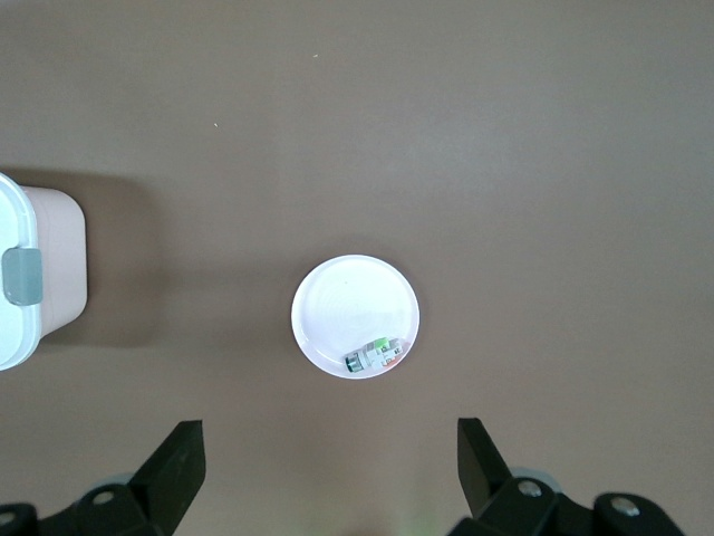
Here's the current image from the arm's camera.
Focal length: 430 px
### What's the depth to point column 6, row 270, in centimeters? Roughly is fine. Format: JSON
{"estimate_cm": 48}

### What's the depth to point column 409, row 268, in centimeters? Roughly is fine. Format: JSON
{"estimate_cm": 63}

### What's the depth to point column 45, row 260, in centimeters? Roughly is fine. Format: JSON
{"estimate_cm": 51}

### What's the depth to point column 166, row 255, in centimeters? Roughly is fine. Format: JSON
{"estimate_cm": 63}

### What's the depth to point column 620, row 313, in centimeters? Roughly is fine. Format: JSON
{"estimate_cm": 63}

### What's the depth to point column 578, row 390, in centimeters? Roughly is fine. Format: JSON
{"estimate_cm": 65}

